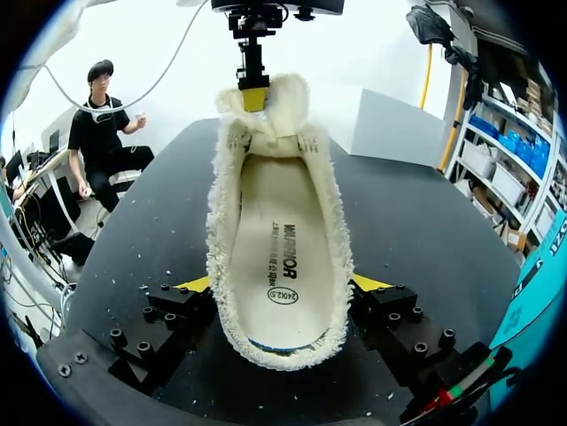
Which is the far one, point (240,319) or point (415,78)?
Point (415,78) lies farther out.

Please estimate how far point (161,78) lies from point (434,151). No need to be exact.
Roughly 1.71m in a straight line.

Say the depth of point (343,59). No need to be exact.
1.05m from the camera.

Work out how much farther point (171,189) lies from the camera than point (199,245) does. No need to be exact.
Just about 0.06m.

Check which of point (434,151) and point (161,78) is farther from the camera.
Point (161,78), by depth.

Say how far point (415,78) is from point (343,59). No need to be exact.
Straight line: 0.77m.

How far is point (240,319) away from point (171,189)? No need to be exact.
Just about 0.20m.

